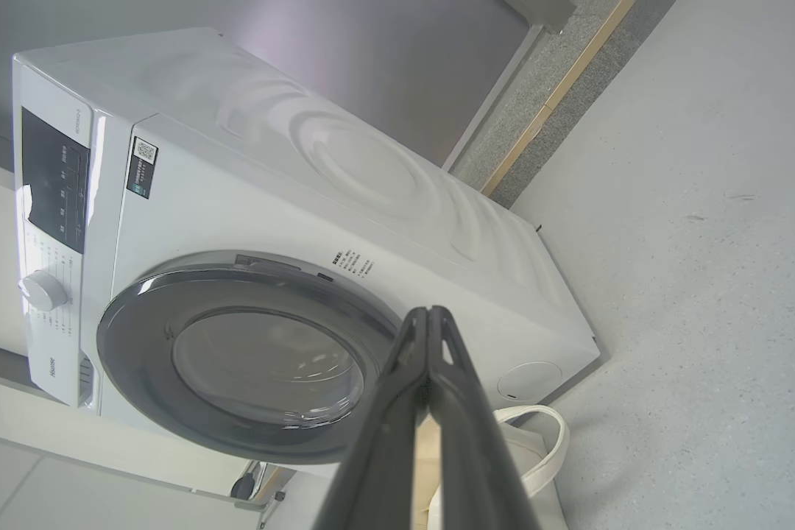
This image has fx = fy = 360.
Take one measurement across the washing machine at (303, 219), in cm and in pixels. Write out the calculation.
Actual size: about 70.2 cm
Endpoints: (297, 83), (316, 465)
Size in the image = sqrt((316 - 297)^2 + (465 - 83)^2) = 382 px
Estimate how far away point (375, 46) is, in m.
1.137
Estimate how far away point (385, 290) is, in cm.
49.1
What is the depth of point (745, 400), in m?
0.422
